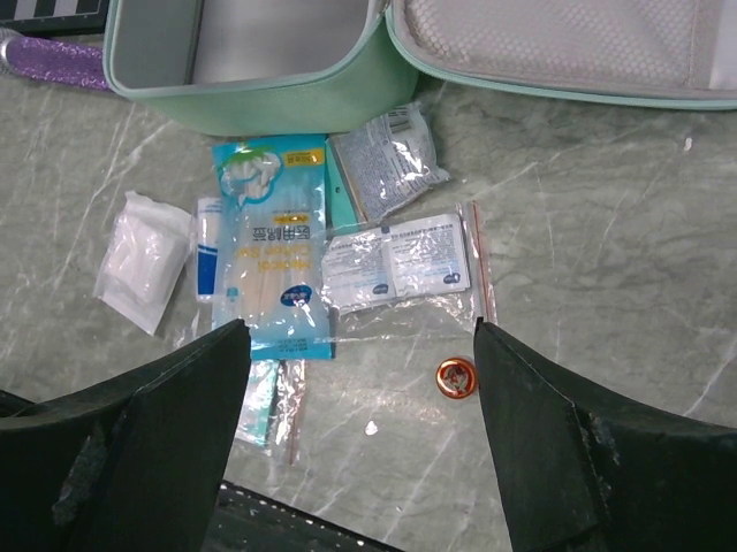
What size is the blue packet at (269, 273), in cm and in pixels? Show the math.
True span ≈ 17.3 cm
Endpoints: (265, 138), (273, 358)
Span in pixels = √((273 − 265)² + (358 − 138)²) = 220 px
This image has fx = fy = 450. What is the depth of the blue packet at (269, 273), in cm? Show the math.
Depth = focal length × true span / span in pixels = 450 × 17.3 / 220 = 35.4 cm
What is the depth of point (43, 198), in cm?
48.4
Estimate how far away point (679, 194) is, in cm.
25.6
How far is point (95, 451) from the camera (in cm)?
6.8
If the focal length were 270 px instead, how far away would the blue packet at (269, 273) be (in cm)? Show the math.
Depth = focal length × true span / span in pixels = 270 × 17.3 / 220 = 21.2 cm
